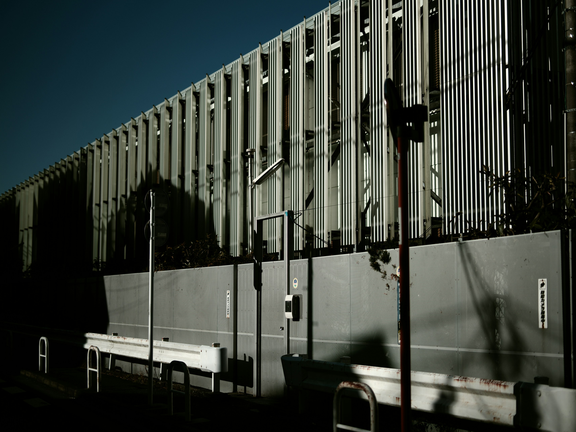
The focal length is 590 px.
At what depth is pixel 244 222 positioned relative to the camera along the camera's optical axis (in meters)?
20.5

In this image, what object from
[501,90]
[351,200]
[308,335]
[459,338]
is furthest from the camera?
[351,200]

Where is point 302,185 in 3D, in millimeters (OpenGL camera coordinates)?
(447, 926, -17780)

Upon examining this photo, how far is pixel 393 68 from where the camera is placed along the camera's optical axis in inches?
620

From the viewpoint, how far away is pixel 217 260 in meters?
17.0

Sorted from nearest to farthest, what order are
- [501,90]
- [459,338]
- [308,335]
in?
[459,338], [308,335], [501,90]

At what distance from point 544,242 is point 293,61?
13.0m

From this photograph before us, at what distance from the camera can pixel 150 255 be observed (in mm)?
10165

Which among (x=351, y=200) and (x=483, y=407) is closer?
(x=483, y=407)

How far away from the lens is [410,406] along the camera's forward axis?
6.01m

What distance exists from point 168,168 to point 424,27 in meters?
13.8

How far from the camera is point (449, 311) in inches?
319

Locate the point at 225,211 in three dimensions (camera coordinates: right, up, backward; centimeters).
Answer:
(-226, 18, -2137)

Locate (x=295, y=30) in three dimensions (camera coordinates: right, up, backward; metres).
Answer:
(0.24, 5.84, -18.58)

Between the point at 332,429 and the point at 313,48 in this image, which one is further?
the point at 313,48

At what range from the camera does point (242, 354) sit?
39.9 feet

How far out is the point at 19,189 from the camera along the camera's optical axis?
1751 inches

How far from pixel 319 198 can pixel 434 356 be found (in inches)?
379

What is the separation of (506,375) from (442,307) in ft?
4.32

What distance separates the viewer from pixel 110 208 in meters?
29.6

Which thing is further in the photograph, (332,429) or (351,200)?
(351,200)

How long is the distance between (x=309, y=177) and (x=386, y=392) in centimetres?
1103

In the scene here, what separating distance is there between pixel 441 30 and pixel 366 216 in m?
4.99
